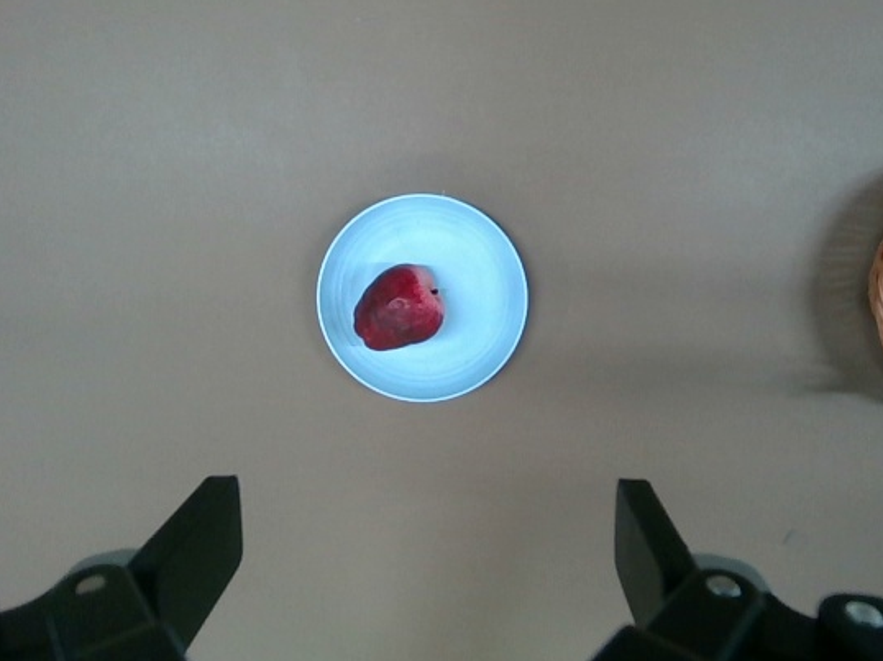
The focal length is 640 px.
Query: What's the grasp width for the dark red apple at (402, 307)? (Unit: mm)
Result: About 79 mm
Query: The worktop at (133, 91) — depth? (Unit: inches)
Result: About 23.6 in
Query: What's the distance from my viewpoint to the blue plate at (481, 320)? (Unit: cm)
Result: About 61.7 cm
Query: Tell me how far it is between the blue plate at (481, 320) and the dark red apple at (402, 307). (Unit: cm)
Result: About 9.3 cm
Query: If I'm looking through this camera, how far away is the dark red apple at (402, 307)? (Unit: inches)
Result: About 22.0 in
